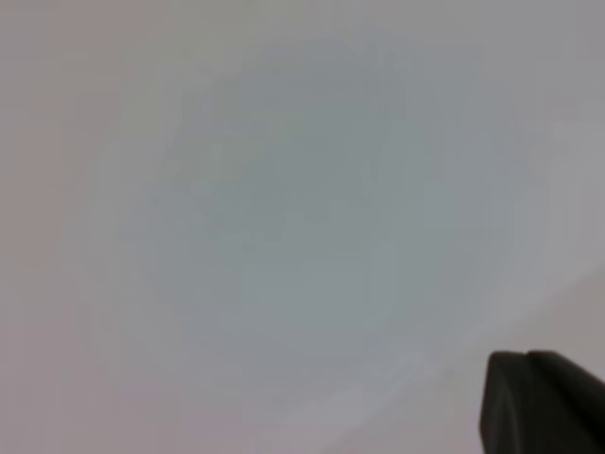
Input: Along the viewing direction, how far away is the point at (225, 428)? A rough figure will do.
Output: 49 centimetres.
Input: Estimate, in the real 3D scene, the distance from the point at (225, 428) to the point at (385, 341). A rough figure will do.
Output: 15 centimetres.
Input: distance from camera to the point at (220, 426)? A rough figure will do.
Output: 49 centimetres.
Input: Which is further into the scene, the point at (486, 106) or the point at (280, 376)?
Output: The point at (280, 376).
